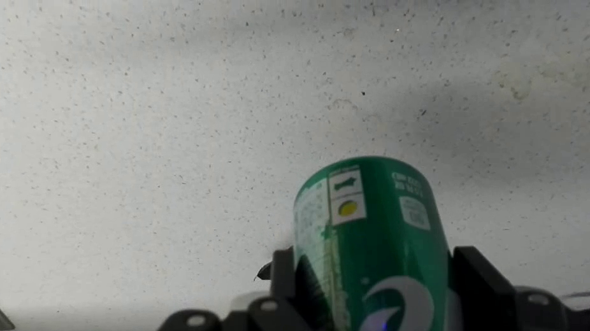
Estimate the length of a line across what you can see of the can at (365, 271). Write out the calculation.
True size ~ 4.6 cm
Edge pixels: (306, 280), (448, 259)
Size in pixels = sqrt((448 - 306)**2 + (280 - 259)**2) = 144 px
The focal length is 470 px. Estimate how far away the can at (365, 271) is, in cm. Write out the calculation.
Distance = focal length * true size / size in pixels = 470 * 4.6 / 144 = 15.0 cm
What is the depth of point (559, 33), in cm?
35.5
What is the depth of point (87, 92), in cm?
42.5
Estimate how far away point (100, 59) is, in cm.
40.3
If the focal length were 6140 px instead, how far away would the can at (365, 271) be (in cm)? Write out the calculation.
Distance = focal length * true size / size in pixels = 6140 * 4.6 / 144 = 196.1 cm
